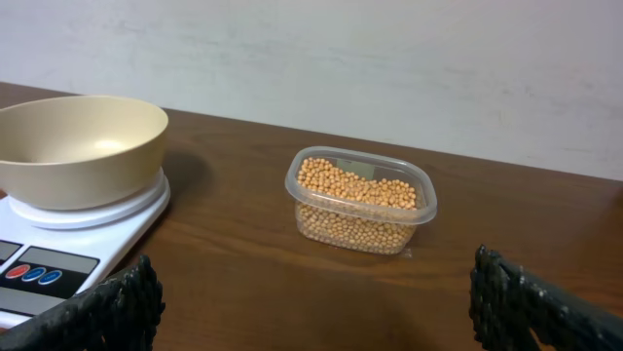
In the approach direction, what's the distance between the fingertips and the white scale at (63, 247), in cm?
15.3 cm
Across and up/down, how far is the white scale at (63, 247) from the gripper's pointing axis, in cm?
left 21.9 cm, then down 10.4 cm
